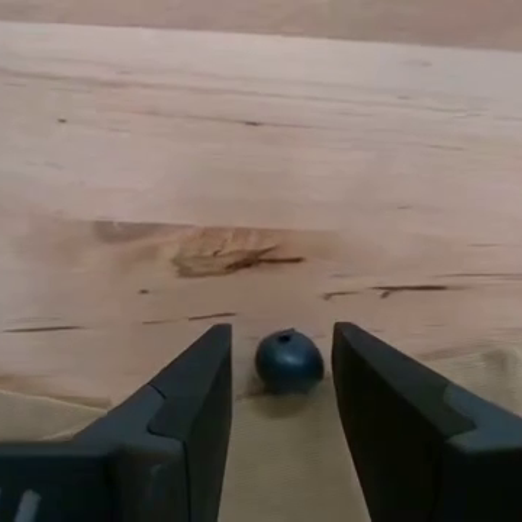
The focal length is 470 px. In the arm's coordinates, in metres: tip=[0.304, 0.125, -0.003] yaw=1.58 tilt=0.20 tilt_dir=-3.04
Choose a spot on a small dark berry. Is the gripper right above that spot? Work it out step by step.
Small dark berry: pixel (287, 361)
Going straight down, the gripper lands at: (290, 342)
Offset right in the picture ≈ -0.001 m
Offset up in the picture ≈ -0.003 m
Picture right, in the arm's axes = (cos(yaw), sin(yaw)) = (cos(1.58), sin(1.58)) = (-0.009, 1.000)
Picture up, in the arm's axes = (-sin(yaw), cos(yaw)) = (-1.000, -0.009)
Move = offset right × picture right + offset up × picture up = -0.001 × (-0.009, 1.000) + (-0.003) × (-1.000, -0.009) = (0.003, -0.001) m
Target = tip + move = (0.304, 0.125) + (0.003, -0.001) = (0.307, 0.124) m
Distance to move = √(0.003² + (-0.001)²) = 0.003 m
Lined up (within 0.02 m)? 0.003 < 0.02, so yes
